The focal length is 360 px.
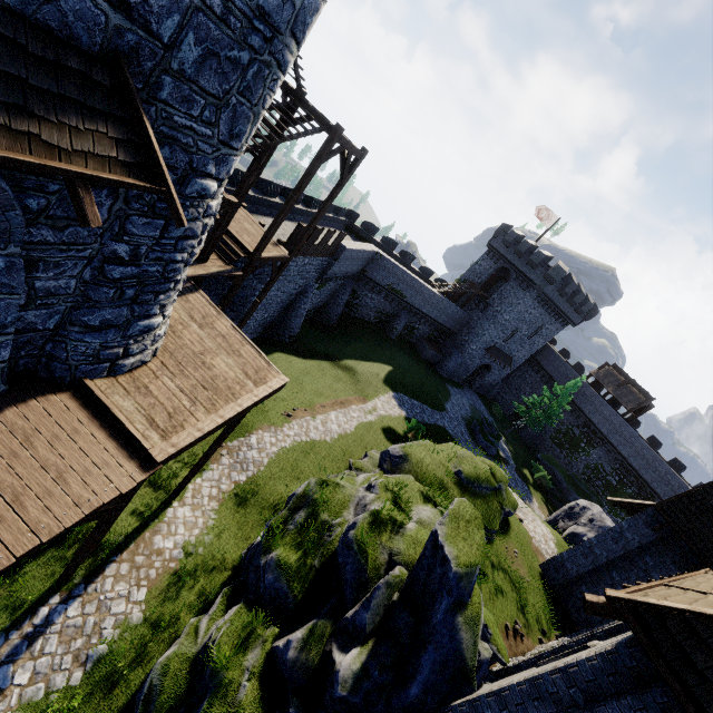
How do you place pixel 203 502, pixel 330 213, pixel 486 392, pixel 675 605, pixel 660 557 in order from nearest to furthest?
pixel 675 605
pixel 203 502
pixel 660 557
pixel 330 213
pixel 486 392

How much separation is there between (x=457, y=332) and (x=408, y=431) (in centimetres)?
2170

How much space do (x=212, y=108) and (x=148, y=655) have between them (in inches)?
491

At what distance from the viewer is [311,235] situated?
20.7 meters

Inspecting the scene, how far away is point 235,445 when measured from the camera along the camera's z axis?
16.2 m

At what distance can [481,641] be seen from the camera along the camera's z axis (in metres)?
8.87

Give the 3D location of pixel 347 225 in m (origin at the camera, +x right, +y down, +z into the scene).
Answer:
(-0.93, -12.87, 35.06)

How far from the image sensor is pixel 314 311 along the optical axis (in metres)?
34.8

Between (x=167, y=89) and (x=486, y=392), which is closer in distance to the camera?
(x=167, y=89)

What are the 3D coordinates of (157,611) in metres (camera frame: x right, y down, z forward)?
(-5.56, 7.12, 9.97)

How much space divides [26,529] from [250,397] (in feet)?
17.2

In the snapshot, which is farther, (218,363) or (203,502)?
(203,502)

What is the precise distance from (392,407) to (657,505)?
1665 centimetres

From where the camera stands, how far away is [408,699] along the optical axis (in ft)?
25.3

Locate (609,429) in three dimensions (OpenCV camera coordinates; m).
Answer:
(29.10, 8.38, 40.94)

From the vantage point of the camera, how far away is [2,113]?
3.30 m

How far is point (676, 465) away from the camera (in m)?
39.0

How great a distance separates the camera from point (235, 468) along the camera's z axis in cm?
1524

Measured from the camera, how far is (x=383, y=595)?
8.82m

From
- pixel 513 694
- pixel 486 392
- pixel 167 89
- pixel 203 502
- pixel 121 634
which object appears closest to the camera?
pixel 167 89

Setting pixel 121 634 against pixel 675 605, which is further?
pixel 121 634

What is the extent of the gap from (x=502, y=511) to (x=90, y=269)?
18249 millimetres

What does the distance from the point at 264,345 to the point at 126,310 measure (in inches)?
775
